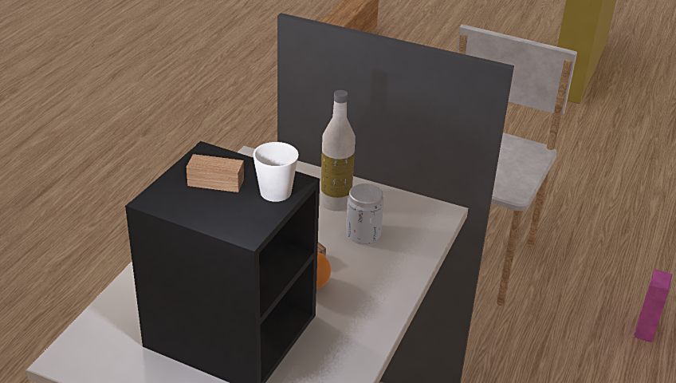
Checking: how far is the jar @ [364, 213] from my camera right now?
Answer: Its depth is about 2.03 m.
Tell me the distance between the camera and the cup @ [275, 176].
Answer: The depth is 1.58 m.
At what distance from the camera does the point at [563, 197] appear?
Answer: 3.89 m.
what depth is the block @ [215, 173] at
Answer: 1.63 m from the camera.
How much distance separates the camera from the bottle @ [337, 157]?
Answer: Close to 2.09 m.
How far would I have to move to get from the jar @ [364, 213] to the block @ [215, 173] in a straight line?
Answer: My estimate is 0.50 m.
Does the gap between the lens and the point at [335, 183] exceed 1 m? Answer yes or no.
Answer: yes
